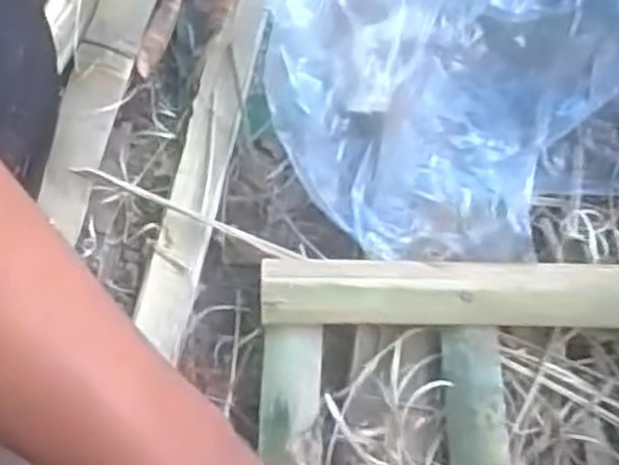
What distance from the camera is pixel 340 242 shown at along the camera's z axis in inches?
16.82

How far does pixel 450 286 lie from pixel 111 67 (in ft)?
0.70

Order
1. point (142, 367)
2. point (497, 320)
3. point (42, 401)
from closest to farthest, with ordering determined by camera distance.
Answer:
point (42, 401)
point (142, 367)
point (497, 320)

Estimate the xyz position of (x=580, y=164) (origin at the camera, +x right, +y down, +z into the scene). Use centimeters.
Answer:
(14.3, -3.7, 43.7)

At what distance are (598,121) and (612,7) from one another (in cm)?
6.0

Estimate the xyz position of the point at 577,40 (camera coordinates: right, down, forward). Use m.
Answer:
(0.141, -0.103, 0.431)

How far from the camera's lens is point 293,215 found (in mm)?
430

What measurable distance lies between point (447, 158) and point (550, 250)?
0.07m

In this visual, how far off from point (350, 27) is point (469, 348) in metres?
0.17

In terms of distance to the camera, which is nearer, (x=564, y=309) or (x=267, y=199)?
(x=564, y=309)

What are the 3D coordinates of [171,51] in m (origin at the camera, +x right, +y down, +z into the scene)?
(-0.081, -0.107, 0.452)

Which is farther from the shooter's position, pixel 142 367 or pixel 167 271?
pixel 167 271

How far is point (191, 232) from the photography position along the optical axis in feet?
1.35

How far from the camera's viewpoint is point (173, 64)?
451 millimetres

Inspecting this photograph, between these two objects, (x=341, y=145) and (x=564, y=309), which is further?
(x=341, y=145)

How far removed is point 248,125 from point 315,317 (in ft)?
0.39

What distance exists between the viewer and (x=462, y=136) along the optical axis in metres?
0.41

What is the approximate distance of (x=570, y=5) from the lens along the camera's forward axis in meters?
0.44

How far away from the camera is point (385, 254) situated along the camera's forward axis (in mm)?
398

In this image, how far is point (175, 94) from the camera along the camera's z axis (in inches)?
17.40

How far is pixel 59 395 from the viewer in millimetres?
238

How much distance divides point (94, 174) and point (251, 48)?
0.12 meters

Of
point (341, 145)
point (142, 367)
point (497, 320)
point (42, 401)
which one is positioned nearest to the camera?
point (42, 401)
